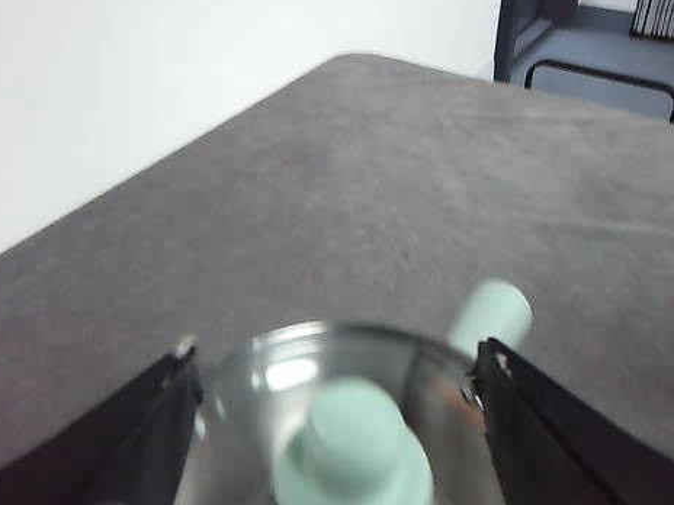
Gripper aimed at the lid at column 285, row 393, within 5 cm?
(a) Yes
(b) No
b
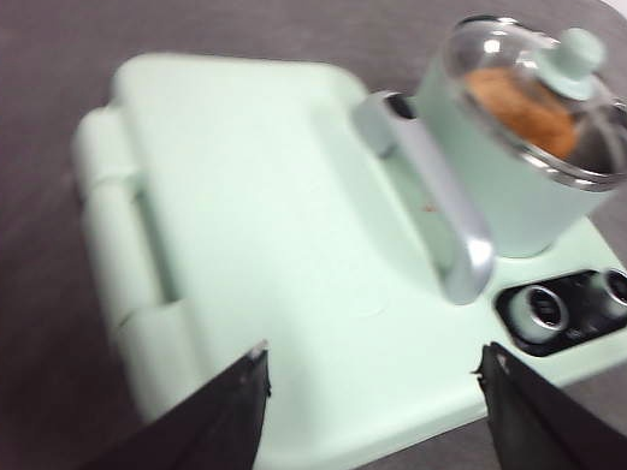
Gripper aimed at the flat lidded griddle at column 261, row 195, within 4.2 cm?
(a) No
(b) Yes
a
